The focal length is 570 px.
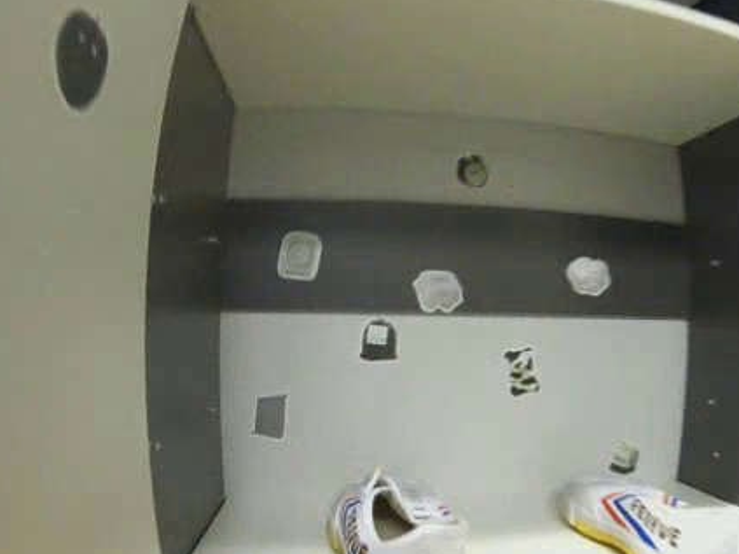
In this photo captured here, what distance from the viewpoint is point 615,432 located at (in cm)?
54.1

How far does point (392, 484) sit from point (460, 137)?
1.278 ft

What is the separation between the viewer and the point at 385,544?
276mm

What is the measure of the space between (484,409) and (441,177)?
272 millimetres

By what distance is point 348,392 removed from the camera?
21.11 inches

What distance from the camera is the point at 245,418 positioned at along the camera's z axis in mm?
527

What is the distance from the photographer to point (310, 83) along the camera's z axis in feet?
1.631

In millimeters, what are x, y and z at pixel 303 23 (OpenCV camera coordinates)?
(-53, -225, 393)

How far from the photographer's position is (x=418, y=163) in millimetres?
557

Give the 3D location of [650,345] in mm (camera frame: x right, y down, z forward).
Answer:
(307, 78, 551)

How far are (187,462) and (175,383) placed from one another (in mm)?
76

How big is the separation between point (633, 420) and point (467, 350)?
0.695 feet

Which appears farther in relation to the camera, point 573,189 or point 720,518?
point 573,189

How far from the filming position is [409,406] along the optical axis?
0.537 metres

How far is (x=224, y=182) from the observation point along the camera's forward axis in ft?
1.734

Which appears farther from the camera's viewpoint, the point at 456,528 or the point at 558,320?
the point at 558,320

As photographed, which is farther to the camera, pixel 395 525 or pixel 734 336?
pixel 734 336

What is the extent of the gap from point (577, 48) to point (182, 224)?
344 mm

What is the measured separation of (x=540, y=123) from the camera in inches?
21.93

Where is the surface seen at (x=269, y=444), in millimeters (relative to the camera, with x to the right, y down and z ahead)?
(-101, 187, 526)

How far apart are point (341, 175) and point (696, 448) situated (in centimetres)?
50.5
